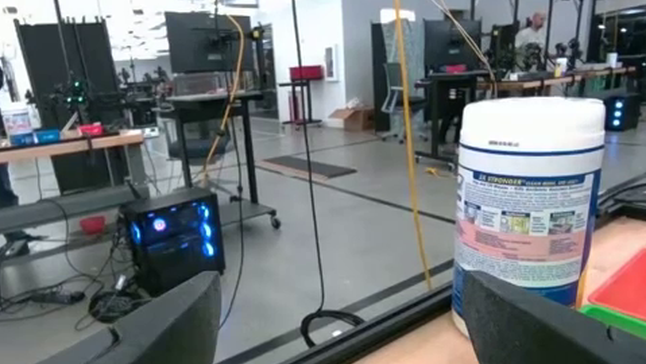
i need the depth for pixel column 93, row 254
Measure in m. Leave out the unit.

2.37

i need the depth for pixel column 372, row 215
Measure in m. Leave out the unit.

2.72

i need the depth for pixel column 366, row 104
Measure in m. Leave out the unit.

5.50

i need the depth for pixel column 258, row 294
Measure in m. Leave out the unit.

1.88

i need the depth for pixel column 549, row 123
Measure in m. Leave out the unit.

0.31

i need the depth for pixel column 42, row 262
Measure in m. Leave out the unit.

2.29

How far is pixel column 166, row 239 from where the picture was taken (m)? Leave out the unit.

1.88

